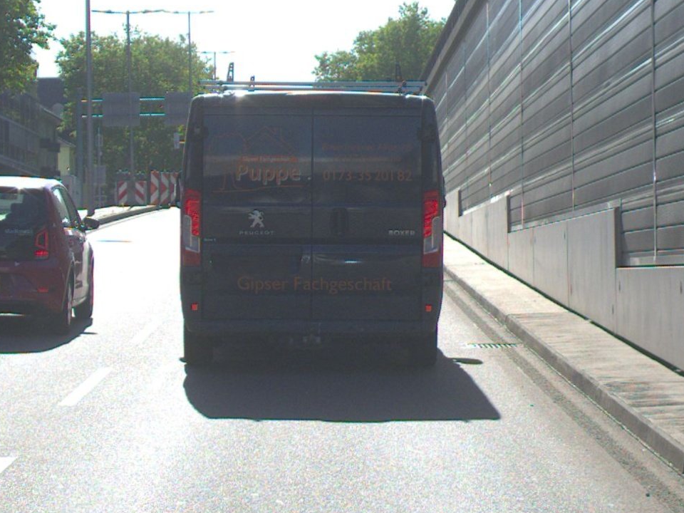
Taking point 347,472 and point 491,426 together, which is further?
point 491,426

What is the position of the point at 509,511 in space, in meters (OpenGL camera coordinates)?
(0.78, -1.17, -11.33)

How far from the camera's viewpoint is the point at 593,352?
19423mm

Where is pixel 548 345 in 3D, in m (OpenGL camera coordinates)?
(1.84, -0.79, -21.85)

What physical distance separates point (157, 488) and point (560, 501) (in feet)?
6.55

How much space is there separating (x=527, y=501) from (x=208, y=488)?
1568 mm

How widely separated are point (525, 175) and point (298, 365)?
14.1 metres

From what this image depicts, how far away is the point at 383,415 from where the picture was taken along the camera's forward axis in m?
15.9

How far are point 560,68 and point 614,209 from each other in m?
5.38

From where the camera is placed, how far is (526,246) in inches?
1295

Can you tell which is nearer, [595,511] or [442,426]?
[595,511]

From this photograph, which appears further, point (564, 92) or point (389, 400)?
point (564, 92)

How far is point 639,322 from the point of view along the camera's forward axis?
67.0 feet

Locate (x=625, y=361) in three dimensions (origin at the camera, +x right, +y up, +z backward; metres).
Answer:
(2.16, -0.80, -18.62)

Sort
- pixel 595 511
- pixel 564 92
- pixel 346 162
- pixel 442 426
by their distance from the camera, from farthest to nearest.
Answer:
pixel 564 92 → pixel 346 162 → pixel 442 426 → pixel 595 511

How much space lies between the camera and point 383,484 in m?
12.3

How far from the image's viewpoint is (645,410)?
1497cm

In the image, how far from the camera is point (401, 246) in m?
18.2

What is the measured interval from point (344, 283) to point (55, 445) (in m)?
4.67

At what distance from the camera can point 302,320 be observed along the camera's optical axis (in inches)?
716

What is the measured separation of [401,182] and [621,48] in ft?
14.6

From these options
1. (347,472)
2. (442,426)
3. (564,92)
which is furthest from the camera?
(564,92)

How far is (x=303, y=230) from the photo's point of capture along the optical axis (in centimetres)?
1817
